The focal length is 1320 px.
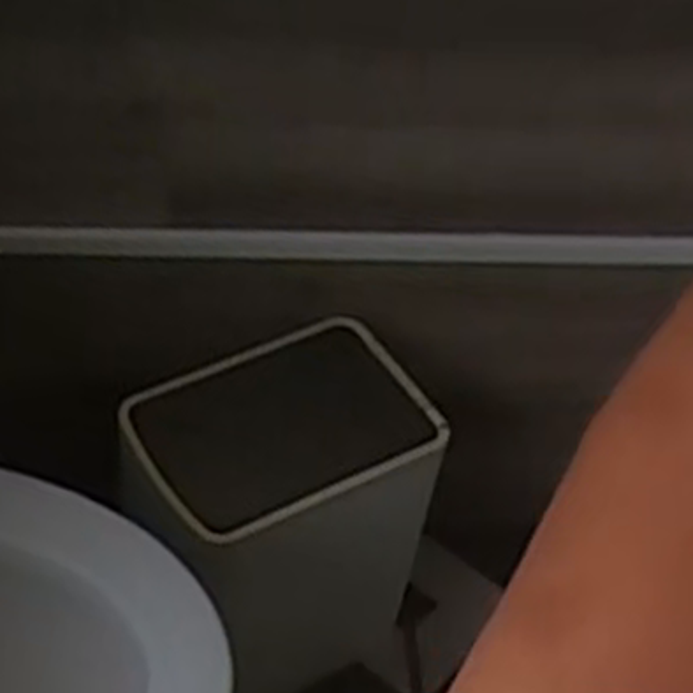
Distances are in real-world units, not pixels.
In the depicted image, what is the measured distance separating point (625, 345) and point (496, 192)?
0.766 ft

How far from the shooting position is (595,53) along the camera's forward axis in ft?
3.30

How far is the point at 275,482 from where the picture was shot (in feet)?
3.36

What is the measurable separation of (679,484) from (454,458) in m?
1.05

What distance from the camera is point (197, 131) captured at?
1007mm

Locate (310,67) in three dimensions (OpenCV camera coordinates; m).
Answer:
(-0.026, -0.196, 0.971)

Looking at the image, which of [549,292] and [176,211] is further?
[549,292]

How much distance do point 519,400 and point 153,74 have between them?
48.9 cm

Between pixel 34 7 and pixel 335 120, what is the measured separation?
23.2 centimetres

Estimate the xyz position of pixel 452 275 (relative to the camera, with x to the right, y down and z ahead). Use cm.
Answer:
(9.0, -5.9, 114.8)

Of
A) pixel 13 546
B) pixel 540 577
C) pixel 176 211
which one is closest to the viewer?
pixel 540 577

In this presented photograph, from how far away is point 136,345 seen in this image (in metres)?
1.15

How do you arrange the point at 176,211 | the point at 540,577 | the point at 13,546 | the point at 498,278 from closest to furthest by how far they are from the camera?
the point at 540,577
the point at 13,546
the point at 176,211
the point at 498,278

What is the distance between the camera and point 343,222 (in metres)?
1.09

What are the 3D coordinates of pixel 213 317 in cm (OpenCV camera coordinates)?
(-11.3, -2.4, 113.0)

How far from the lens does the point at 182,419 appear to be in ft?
3.39

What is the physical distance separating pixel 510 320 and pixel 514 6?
12.64 inches

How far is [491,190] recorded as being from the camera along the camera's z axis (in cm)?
108.7

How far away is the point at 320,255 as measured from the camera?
110.3cm

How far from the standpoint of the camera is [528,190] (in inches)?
43.04

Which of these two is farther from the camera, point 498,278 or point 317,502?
point 498,278

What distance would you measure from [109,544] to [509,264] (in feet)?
1.51

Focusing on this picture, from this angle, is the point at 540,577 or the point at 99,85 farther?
the point at 99,85
